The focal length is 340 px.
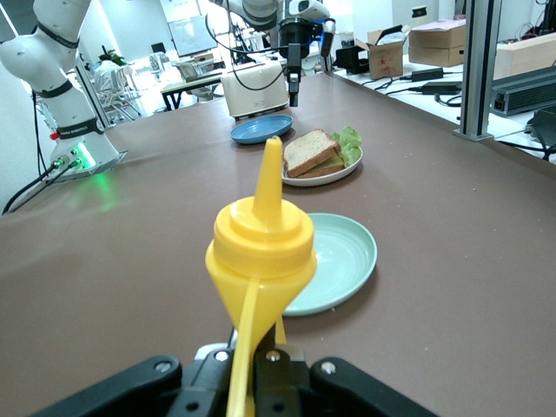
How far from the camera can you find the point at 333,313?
384mm

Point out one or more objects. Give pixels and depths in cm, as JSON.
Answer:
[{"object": "bottle", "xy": [261, 248], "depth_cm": 12.5}]

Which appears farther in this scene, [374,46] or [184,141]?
[374,46]

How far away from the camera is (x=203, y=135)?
117.7cm

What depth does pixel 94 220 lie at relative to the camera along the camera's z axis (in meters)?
0.749

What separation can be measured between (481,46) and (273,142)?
2.215ft

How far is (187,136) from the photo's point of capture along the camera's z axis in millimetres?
1213

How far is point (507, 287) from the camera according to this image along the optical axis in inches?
14.29

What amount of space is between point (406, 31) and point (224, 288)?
1580 mm

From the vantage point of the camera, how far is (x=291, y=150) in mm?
741

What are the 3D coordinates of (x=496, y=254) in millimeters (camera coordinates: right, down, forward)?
(265, 55, 408)

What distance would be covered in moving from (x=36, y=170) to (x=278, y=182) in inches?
60.41

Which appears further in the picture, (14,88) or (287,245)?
(14,88)

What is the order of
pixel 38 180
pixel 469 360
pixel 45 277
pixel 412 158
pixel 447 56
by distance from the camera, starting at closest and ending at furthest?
pixel 469 360 < pixel 45 277 < pixel 412 158 < pixel 38 180 < pixel 447 56

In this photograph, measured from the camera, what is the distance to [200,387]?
0.099 metres

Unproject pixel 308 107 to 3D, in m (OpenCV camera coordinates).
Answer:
(0.103, -0.370, 1.210)

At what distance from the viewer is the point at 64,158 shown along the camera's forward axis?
3.463ft

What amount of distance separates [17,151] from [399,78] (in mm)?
1471
